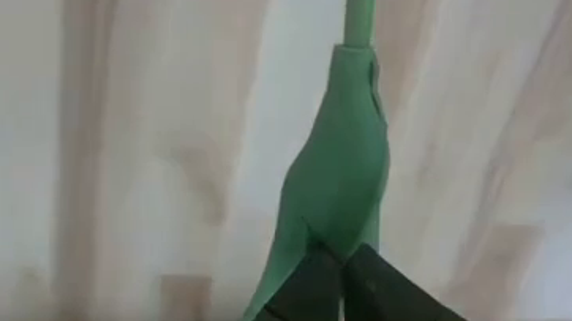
Q1. Compute the depth of pixel <308, 290> in camera coordinates. Reply in plain English.
A1. Around 81 mm.

Q2. Find out if pixel <343, 57> is farther than 230 mm from the camera
A2. no

Q3. Does the camera see pixel <131, 133> at a greater distance than pixel <354, 38>?
A3. yes

Q4. Depth to pixel <196, 196>, please. Reply in plain English.
A4. 277 mm from the camera.

Q5. Estimate how far from the lens pixel <90, 83> is. Reply in plain English.
A5. Maybe 238 mm.

Q6. Work out how far pixel <24, 11> is from the camera's viewpoint. Reply in plain English.
A6. Depth: 218 mm.

